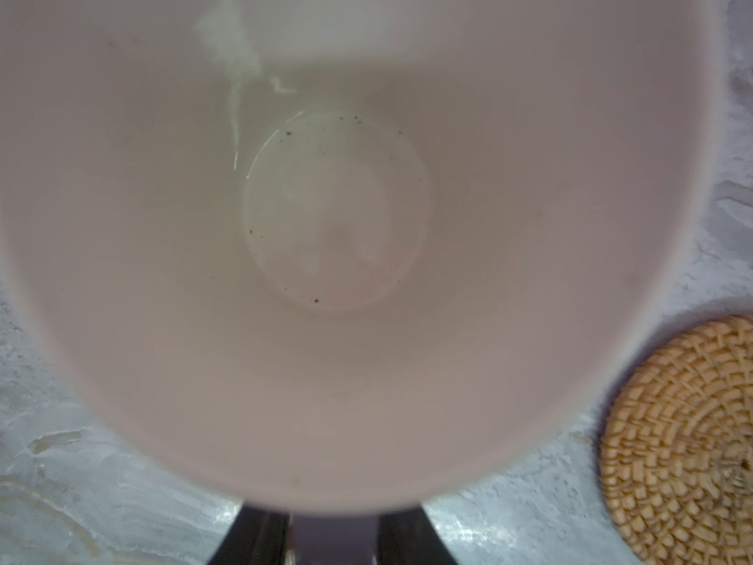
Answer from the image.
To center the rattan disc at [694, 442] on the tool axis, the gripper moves 14 cm to the right and 2 cm down.
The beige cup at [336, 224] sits 7 cm from the gripper's fingertips.
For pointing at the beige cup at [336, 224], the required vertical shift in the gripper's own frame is up.
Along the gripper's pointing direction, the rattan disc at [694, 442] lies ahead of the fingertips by 2 cm.
